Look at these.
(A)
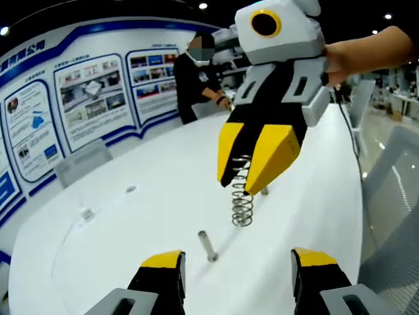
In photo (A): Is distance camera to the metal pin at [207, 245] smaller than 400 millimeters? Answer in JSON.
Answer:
{"value": true}
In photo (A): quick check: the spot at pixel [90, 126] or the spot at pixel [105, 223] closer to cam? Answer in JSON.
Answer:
{"value": "spot at pixel [105, 223]"}
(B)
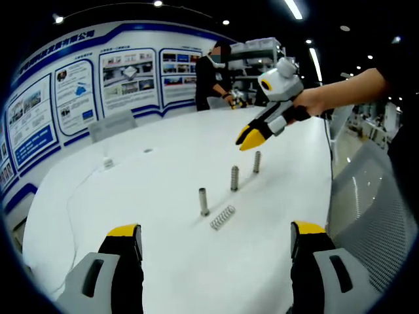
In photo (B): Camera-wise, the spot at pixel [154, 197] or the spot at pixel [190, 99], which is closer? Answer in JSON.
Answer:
{"value": "spot at pixel [154, 197]"}
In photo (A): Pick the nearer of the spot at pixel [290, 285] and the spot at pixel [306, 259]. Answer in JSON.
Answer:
{"value": "spot at pixel [306, 259]"}
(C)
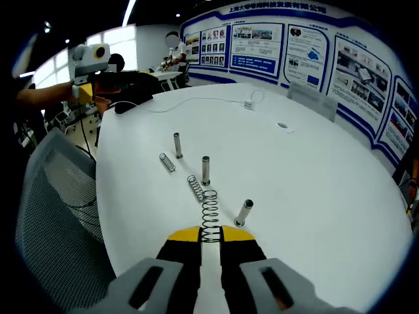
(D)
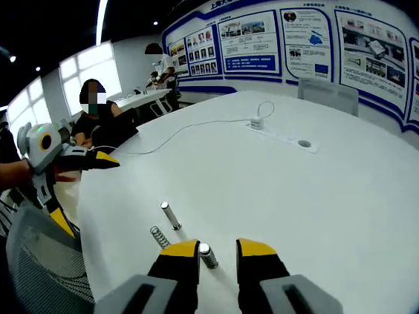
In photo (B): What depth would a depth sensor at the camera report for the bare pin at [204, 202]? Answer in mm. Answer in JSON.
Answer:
{"value_mm": 221}
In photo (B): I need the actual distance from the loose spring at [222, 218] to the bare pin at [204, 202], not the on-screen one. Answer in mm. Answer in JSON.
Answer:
{"value_mm": 44}
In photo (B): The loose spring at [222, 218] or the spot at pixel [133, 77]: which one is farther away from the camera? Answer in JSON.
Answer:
{"value": "spot at pixel [133, 77]"}
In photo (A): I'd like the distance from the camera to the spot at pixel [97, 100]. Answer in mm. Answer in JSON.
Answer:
{"value_mm": 1750}
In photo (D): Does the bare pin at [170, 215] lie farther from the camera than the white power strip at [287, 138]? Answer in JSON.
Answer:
{"value": false}
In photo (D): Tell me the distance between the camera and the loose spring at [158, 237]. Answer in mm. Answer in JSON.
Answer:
{"value_mm": 213}
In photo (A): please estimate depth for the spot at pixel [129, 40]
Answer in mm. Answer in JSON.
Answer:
{"value_mm": 1851}
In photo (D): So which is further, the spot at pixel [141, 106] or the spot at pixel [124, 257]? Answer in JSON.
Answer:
{"value": "spot at pixel [141, 106]"}
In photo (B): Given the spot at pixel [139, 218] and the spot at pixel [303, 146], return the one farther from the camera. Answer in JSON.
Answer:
{"value": "spot at pixel [303, 146]"}
